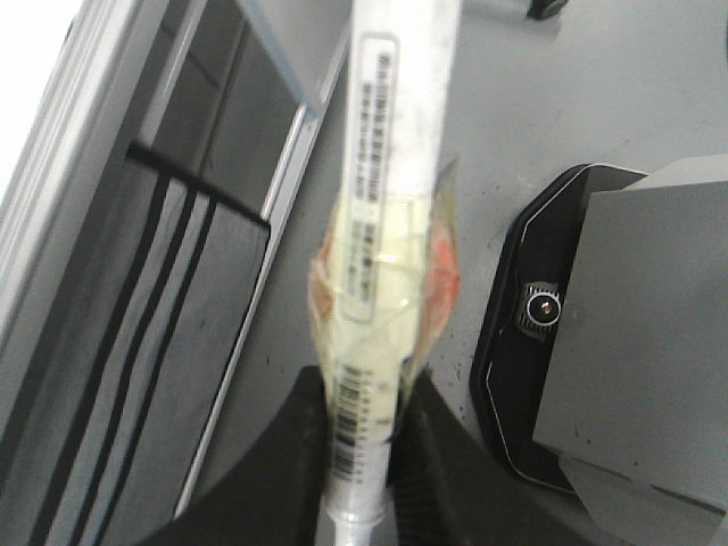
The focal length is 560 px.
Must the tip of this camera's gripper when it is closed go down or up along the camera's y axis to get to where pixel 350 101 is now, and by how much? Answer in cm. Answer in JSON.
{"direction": "up", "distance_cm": 5.5}

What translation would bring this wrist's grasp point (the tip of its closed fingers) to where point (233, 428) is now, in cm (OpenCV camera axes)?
(-23.8, 29.2, 91.2)

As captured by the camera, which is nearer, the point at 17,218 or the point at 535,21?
the point at 17,218

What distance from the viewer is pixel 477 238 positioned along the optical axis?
1.031m

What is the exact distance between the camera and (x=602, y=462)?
0.624 m

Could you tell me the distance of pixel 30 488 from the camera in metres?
0.347

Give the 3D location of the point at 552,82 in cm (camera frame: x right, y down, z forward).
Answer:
(35.0, -31.3, 105.4)

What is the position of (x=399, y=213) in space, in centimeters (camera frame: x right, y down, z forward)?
(0.5, -0.6, 8.5)

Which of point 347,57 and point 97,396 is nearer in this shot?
point 97,396

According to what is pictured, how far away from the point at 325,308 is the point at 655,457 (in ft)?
1.859

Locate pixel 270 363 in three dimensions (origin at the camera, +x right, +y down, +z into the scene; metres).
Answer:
(-0.175, 0.209, 1.039)

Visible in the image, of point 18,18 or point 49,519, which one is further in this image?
point 49,519

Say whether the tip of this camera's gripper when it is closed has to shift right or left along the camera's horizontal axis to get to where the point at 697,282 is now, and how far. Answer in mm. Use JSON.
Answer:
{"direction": "right", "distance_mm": 329}

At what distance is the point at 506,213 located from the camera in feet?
3.380

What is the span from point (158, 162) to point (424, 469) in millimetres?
334

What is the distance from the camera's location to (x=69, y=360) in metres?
0.348

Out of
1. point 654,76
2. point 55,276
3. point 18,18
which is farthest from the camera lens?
point 654,76

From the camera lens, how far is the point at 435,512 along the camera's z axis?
73 mm

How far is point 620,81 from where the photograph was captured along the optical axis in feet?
3.404

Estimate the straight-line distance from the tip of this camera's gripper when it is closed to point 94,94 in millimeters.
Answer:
200

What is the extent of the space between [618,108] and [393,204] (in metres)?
1.080

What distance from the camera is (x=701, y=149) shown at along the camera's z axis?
3.284 ft

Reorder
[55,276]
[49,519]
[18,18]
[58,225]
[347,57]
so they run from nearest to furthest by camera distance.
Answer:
[18,18]
[58,225]
[55,276]
[49,519]
[347,57]

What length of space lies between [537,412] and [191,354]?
0.553 meters

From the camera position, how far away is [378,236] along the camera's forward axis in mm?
87

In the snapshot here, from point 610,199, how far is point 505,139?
1.032 feet
